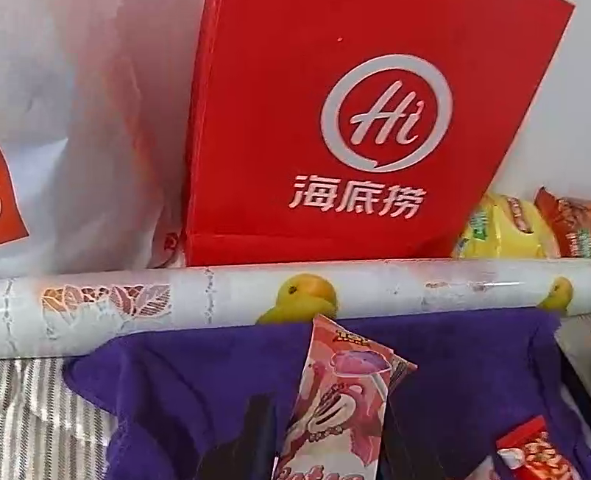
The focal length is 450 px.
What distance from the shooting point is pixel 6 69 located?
0.541 ft

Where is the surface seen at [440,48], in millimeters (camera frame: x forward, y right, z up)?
(243, 84, 116)

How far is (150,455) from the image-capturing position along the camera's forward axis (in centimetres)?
19.0

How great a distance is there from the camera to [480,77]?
0.262 m

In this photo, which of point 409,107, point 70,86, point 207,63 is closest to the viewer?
point 70,86

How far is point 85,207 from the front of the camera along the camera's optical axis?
24.1 centimetres

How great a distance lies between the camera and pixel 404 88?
25.8cm

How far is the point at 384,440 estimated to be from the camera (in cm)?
9.2

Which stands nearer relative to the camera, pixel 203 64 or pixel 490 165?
pixel 203 64

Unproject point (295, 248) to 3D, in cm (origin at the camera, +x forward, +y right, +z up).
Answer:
(32.7, 0.0, -0.6)

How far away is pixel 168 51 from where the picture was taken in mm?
315

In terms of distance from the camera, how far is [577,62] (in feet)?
1.297

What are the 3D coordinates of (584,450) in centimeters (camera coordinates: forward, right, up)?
(26.2, 21.8, -15.2)

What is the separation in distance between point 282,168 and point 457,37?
0.447 feet

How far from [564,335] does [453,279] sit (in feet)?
0.599

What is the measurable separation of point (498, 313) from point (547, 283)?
0.064 meters

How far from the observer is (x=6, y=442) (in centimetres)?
20.6

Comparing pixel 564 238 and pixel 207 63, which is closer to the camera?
pixel 207 63

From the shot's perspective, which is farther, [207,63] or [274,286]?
[274,286]

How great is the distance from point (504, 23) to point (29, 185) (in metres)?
0.288

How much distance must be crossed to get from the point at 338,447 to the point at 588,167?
1.910 feet

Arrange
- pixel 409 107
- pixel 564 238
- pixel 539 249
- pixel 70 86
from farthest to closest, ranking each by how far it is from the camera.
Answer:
pixel 564 238 → pixel 539 249 → pixel 409 107 → pixel 70 86

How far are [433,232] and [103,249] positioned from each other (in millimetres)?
244
